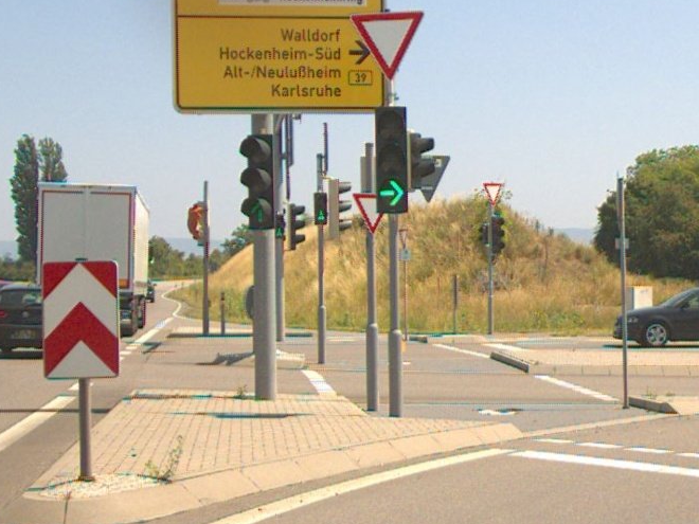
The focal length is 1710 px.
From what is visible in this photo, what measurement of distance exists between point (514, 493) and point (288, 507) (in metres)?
1.97

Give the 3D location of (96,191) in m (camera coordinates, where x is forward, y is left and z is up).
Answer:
(46.71, 6.70, 1.82)

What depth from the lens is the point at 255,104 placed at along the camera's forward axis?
2160 cm

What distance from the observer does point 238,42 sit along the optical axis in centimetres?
2156

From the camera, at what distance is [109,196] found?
1835 inches

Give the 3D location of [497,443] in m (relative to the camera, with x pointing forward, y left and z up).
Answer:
(17.70, -1.53, -1.79)

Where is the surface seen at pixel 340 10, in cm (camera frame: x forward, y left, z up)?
(2163, 10, 302)

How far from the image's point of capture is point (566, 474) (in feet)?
48.0

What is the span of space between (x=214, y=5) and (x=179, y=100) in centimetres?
119

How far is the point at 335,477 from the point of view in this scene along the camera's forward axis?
1413 cm

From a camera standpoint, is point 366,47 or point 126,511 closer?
point 126,511

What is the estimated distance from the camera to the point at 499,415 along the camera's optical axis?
21549mm

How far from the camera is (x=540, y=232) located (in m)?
76.7

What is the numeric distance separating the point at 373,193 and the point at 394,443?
6925 millimetres

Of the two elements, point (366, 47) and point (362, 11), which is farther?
point (362, 11)

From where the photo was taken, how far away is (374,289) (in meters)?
73.8

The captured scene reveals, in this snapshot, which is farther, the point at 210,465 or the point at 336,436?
the point at 336,436

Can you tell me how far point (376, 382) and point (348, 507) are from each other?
51.2ft

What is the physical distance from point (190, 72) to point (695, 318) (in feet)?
71.8

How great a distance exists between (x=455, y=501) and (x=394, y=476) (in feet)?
5.64

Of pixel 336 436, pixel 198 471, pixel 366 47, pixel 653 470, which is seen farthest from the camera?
pixel 366 47

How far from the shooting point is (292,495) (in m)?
12.8

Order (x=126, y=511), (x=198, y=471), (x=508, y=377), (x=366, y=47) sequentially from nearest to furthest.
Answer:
1. (x=126, y=511)
2. (x=198, y=471)
3. (x=366, y=47)
4. (x=508, y=377)
